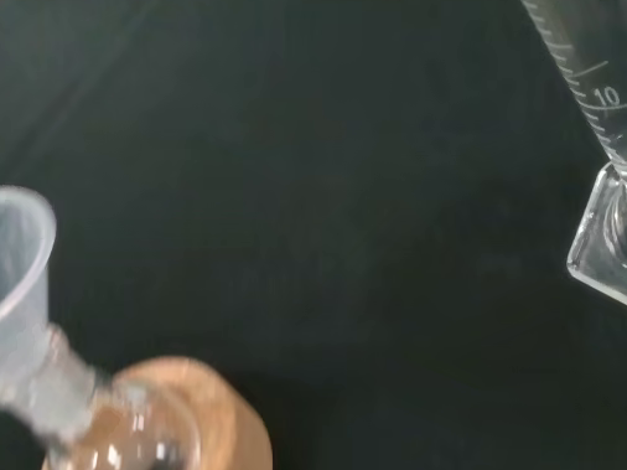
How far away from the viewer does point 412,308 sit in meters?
0.29

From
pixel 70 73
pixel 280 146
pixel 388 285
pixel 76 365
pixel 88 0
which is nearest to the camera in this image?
pixel 76 365

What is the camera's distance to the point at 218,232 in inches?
14.54

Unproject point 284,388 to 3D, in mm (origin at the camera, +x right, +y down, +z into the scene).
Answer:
(-11, 59, 290)

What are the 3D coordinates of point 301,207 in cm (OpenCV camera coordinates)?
(-0.6, -1.3, 35.6)

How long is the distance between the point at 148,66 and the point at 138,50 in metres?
0.03

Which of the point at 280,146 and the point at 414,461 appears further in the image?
the point at 280,146

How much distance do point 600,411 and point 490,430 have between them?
0.114ft

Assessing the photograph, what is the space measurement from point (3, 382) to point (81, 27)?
1.542 ft

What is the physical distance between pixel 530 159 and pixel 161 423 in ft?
0.60

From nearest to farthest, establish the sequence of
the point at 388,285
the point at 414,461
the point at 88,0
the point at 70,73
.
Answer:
the point at 414,461
the point at 388,285
the point at 70,73
the point at 88,0

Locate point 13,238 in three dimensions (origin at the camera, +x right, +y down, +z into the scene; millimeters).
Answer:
(-81, 1, 206)

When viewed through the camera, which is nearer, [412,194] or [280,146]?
[412,194]

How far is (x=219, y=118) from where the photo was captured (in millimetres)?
438

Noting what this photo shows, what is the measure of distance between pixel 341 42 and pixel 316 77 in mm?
29

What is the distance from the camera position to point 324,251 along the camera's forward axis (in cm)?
33.1

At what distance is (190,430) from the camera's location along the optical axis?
9.87 inches

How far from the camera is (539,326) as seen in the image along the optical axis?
0.26 metres

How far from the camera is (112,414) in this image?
0.779 ft

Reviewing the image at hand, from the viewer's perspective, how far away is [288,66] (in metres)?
0.45

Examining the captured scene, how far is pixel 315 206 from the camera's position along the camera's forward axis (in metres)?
0.35

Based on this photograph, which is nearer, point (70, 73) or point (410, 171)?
point (410, 171)
